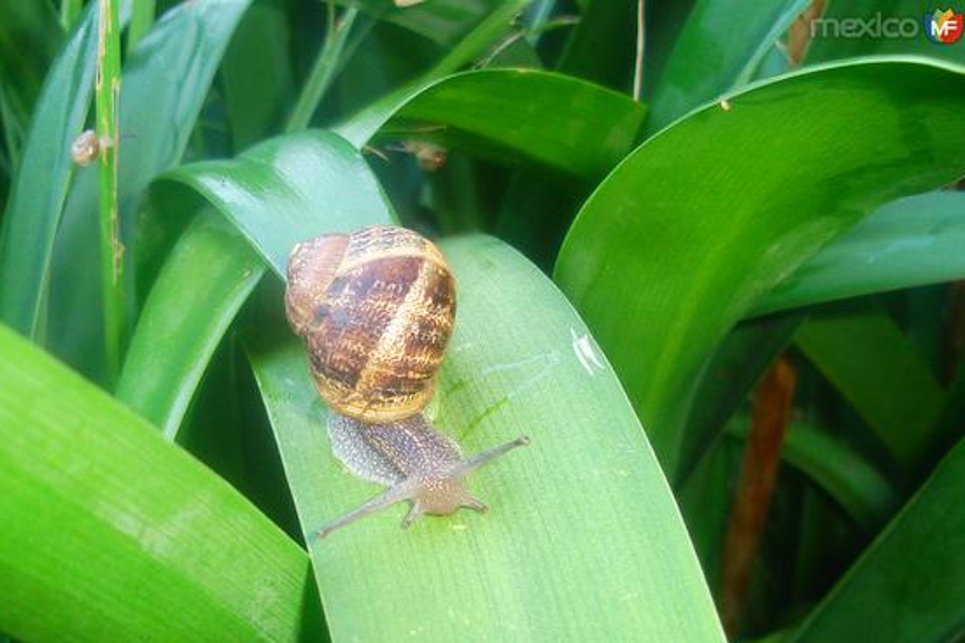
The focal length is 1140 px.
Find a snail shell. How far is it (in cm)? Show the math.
Pixel: (372, 319)
Edges: (358, 230), (389, 421)
Span in pixels = sqrt((389 - 358)^2 + (421 - 230)^2) = 193 px
Physical span: about 3.0 cm
Depth = focal length * physical span / span in pixels = 1140 * 3.0 / 193 = 17.7 cm
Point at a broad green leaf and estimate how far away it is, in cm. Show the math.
Pixel: (759, 205)
Edges: (591, 325), (962, 69)
Span in pixels = sqrt((962 - 591)^2 + (325 - 69)^2) = 451 px
Physical span: about 6.9 cm
Depth = focal length * physical span / span in pixels = 1140 * 6.9 / 451 = 17.4 cm
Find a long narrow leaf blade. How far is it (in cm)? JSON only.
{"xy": [929, 247], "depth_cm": 20.3}
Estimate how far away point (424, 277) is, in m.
0.176
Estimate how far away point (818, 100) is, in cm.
15.8
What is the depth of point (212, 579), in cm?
14.2
